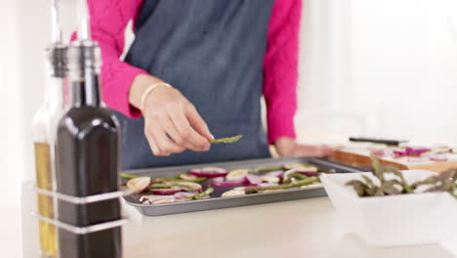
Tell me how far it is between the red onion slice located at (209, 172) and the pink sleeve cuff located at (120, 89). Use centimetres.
21.0 cm
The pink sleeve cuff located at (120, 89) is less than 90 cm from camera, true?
no
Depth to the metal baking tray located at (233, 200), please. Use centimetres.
105.2 cm
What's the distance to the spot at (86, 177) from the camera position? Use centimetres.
77.9 cm
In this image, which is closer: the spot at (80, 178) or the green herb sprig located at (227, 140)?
the spot at (80, 178)
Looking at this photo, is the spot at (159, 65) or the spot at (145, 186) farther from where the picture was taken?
the spot at (159, 65)
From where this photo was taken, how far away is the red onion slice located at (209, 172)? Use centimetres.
125.1 cm
